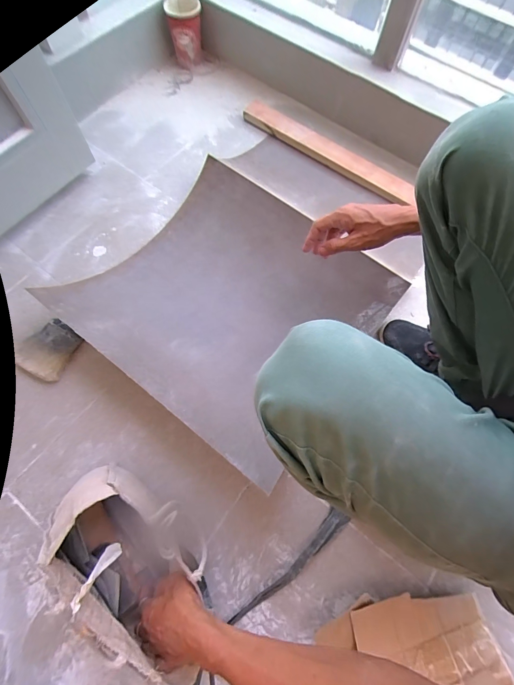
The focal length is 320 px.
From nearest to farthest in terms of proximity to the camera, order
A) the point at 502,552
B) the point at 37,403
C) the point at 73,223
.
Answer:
the point at 502,552, the point at 37,403, the point at 73,223

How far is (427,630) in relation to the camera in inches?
17.74

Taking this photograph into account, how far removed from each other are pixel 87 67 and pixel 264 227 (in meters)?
0.710

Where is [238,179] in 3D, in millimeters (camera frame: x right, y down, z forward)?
(-37, -332, 649)

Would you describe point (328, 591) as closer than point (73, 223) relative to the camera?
Yes

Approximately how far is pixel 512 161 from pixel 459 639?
1.946 feet

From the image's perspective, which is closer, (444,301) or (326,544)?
(444,301)

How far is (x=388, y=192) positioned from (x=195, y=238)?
1.492 ft

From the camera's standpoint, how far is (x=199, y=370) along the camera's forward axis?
54.1cm

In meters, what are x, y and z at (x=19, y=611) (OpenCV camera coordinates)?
(-0.345, 0.391, 0.461)

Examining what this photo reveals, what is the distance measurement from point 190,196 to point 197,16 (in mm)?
566

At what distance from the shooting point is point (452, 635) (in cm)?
44.5

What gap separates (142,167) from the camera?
2.487 ft

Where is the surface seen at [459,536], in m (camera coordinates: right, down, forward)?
(0.145, 0.139, 0.228)

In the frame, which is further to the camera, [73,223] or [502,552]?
[73,223]

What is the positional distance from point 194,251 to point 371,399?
1.839 feet

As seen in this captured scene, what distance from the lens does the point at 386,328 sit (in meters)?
0.596

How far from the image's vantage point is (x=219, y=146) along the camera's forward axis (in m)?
0.797

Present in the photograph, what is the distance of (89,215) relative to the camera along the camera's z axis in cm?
71.0

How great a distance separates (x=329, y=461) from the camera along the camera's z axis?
220 millimetres

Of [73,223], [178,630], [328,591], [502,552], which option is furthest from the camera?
[73,223]

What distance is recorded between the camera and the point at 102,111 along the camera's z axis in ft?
2.693

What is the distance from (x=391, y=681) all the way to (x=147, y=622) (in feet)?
0.931
